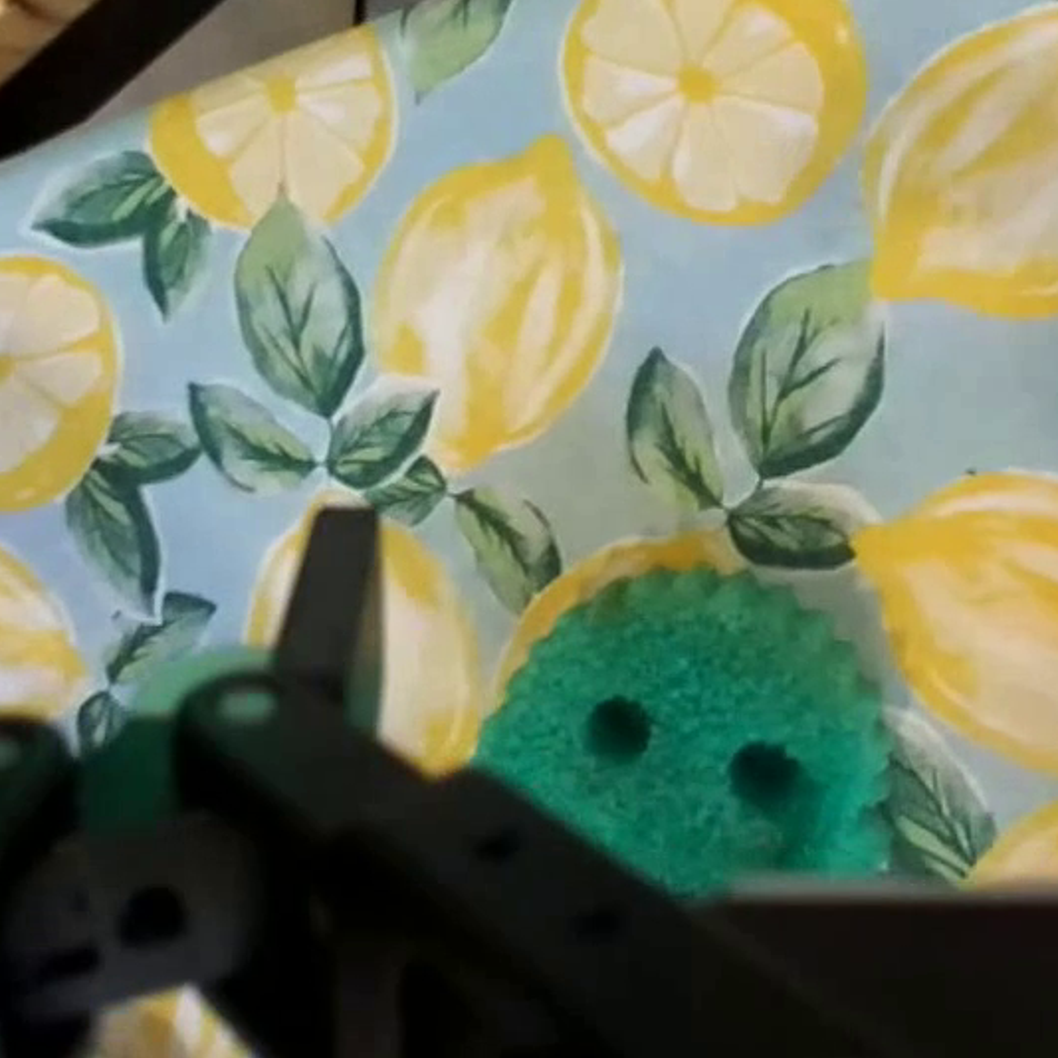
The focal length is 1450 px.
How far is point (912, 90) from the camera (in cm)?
36.1
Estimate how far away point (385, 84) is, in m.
0.402
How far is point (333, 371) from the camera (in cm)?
40.1
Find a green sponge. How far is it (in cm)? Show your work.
Position in the image: (682, 726)
Edges: (555, 626), (887, 849)
Size in the image = √((887 - 555)² + (849 - 626)²) = 400 px
Real size ≈ 9.4 cm
Depth = focal length × real size / size in the image = 1450 × 9.4 / 400 = 34.1 cm
